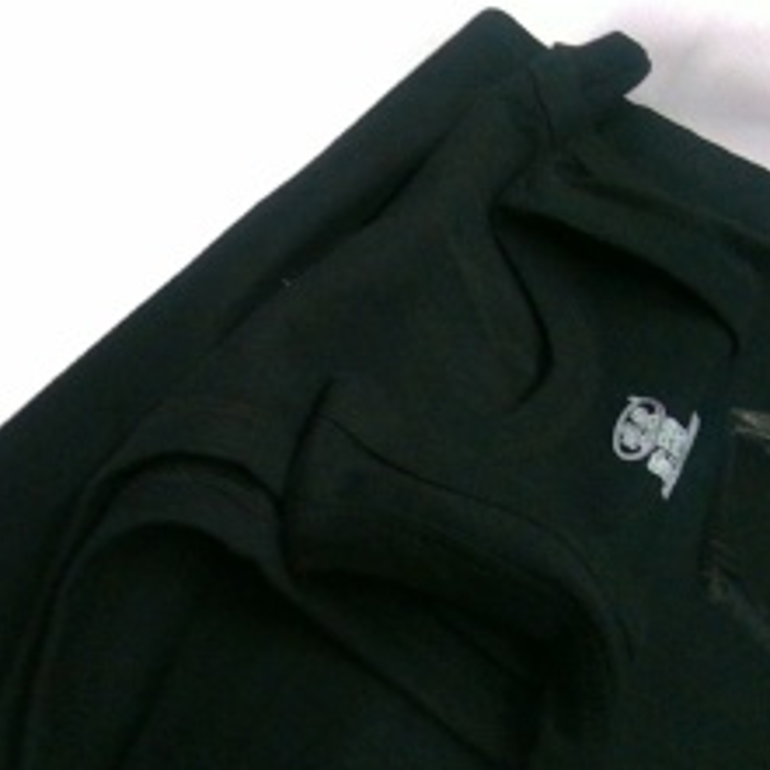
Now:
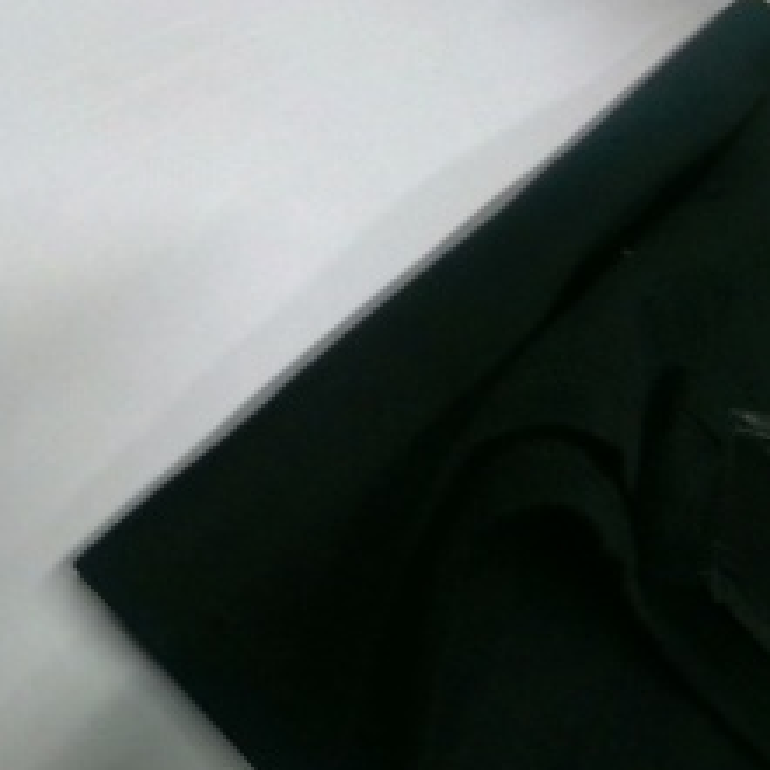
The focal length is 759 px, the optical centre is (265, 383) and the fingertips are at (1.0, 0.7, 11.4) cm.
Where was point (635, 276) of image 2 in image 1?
[288, 304]
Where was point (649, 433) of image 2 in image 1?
[299, 441]
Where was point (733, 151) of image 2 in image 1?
[422, 169]
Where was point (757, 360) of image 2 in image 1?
[445, 354]
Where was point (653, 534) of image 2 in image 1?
[294, 530]
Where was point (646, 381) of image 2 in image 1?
[303, 394]
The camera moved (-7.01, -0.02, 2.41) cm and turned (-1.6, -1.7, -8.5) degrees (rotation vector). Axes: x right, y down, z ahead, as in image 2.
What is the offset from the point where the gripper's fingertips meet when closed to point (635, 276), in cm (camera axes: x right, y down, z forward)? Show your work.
Same point in image 1: (288, 304)
Lens distortion: small
Without the rotation = (288, 304) rotated by (1.6, 1.7, 8.5) degrees = (324, 288)
Disparity in x = 324 - 635 = -311 px
Pixels from centre = 324 - 265 = 59 px
Depth = (focal length * move right - pixels from centre * move ahead) / disparity = (759 * (-7.01) - 59 * 2.41) / (-311) = (-5320.59 - 142.19) / (-311) = -5462.78 / (-311) = 17.6 cm
Right of the camera = (x - centre x) * depth / focal length = (635 - 265) * 17.6 / 759 = 8.6 cm
Down from the camera = (y - centre y) * depth / focal length = (276 - 383) * 17.6 / 759 = -2.5 cm
From the fingertips = (right, down, depth) - fingertips = (8.6, -2.5, 17.6) - (1.0, 0.7, 11.4) = (7.6, -3.2, 6.2) cm
Between the fingers? no
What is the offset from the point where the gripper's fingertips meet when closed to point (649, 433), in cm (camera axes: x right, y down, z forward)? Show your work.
Same point in image 1: (299, 441)
Lens distortion: small
Without the rotation = (299, 441) rotated by (1.6, 1.7, 8.5) degrees = (314, 426)
Disparity in x = 314 - 649 = -335 px
Pixels from centre = 314 - 265 = 49 px
Depth = (focal length * move right - pixels from centre * move ahead) / disparity = (759 * (-7.01) - 49 * 2.41) / (-335) = (-5320.59 - 118.09) / (-335) = -5438.68 / (-335) = 16.2 cm
Right of the camera = (x - centre x) * depth / focal length = (649 - 265) * 16.2 / 759 = 8.2 cm
Down from the camera = (y - centre y) * depth / focal length = (433 - 383) * 16.2 / 759 = 1.1 cm
From the fingertips = (right, down, depth) - fingertips = (8.2, 1.1, 16.2) - (1.0, 0.7, 11.4) = (7.2, 0.4, 4.8) cm
Between the fingers? no
